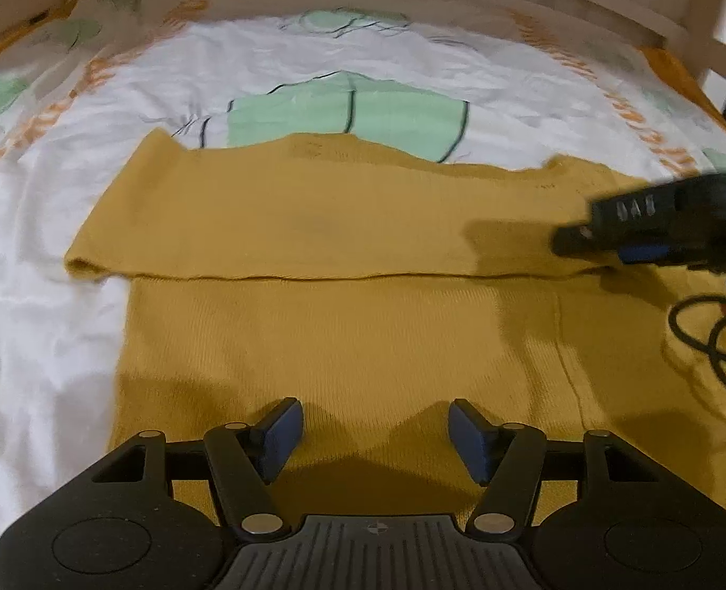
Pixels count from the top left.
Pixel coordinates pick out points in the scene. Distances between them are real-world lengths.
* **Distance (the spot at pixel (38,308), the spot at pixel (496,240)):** 0.269 metres
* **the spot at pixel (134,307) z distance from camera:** 0.172 metres
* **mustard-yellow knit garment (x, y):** (329,304)
